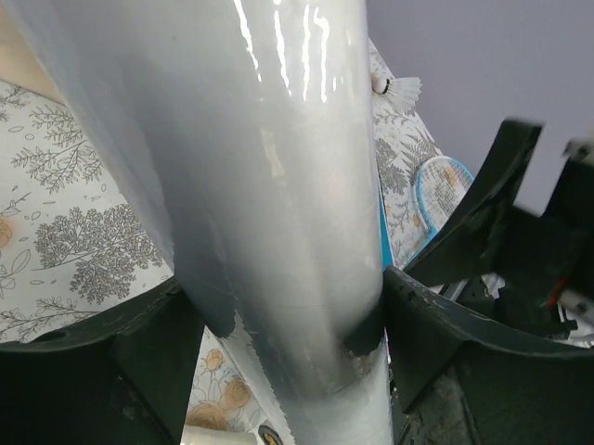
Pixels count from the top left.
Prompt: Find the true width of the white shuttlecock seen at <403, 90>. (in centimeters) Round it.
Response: 7 centimeters.

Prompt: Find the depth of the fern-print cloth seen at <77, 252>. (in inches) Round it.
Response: 12 inches.

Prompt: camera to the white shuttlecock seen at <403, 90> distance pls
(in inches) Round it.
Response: 26 inches.

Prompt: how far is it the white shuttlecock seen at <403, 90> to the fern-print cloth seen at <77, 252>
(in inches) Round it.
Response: 23 inches.

